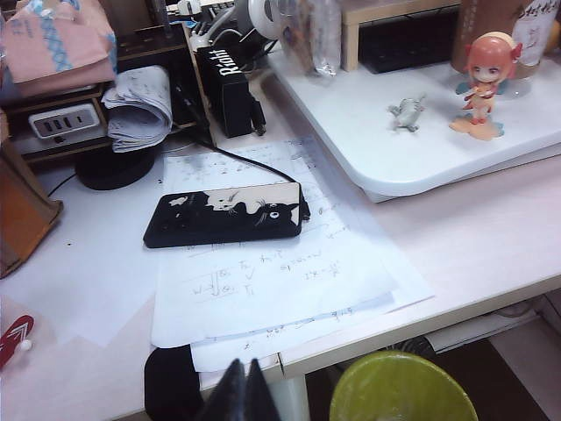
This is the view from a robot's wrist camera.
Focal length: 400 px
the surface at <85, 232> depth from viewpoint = 449 millimetres
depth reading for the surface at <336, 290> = 357 millimetres
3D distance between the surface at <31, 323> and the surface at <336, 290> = 258 millimetres
